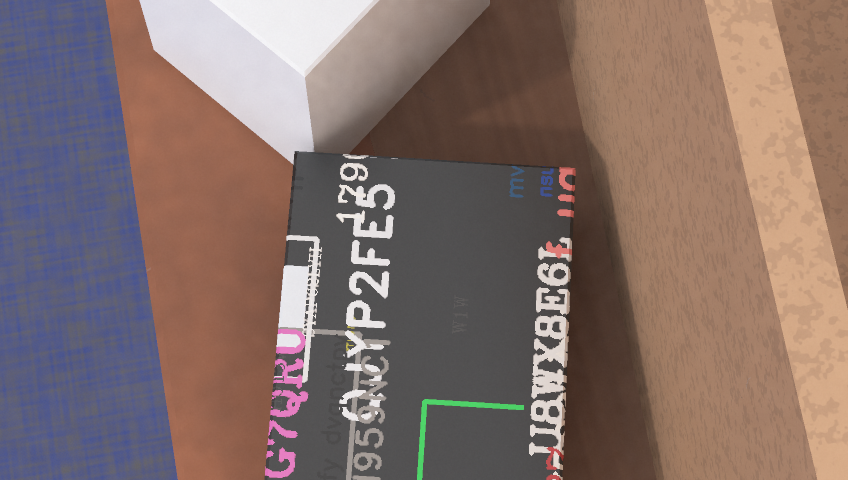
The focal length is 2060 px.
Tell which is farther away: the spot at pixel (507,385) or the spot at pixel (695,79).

the spot at pixel (507,385)

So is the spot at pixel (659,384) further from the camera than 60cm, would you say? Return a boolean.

false

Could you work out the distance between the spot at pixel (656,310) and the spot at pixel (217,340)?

approx. 11.8cm

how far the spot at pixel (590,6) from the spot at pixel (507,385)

approx. 9.3cm

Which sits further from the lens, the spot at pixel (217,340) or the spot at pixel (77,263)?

the spot at pixel (77,263)

